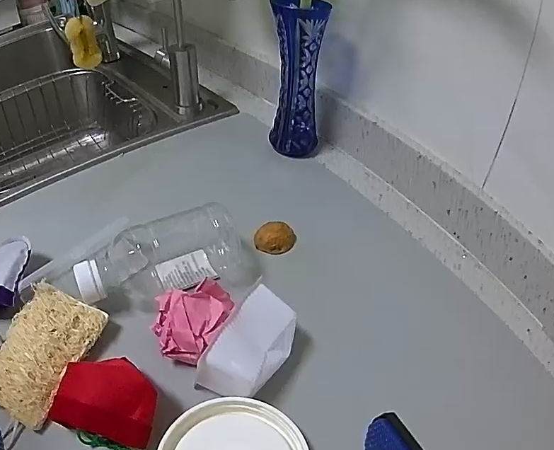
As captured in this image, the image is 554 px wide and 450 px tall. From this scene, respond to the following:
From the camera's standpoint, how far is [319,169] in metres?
0.480

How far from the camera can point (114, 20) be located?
34.40 inches

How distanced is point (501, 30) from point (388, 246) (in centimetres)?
22.6

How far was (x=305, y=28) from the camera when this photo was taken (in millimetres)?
389

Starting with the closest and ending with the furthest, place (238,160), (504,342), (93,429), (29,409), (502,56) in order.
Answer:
1. (93,429)
2. (29,409)
3. (502,56)
4. (504,342)
5. (238,160)

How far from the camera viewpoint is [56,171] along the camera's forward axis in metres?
0.446

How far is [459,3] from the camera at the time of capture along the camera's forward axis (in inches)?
12.55

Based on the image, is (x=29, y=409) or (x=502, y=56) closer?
(x=29, y=409)

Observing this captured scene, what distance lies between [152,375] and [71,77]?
0.605 m

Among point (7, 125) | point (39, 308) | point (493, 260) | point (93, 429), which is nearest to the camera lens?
point (93, 429)

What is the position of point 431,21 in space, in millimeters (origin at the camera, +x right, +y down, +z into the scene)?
(148, -187, 350)

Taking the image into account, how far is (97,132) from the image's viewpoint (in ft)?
2.397

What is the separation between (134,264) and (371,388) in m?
0.219

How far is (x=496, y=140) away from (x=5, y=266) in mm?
433

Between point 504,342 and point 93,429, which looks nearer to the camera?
point 93,429

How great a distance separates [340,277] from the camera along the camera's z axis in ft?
1.215

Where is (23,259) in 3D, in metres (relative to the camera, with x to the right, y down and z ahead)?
(-0.207, 0.023, 0.314)

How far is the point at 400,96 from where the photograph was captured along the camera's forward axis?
42.1 centimetres

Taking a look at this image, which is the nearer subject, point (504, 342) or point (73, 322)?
point (73, 322)

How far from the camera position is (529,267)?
349 mm

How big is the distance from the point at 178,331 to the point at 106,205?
7.62 inches

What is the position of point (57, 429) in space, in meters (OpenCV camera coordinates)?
(-0.147, 0.138, 0.245)

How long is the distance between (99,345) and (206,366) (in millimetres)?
102
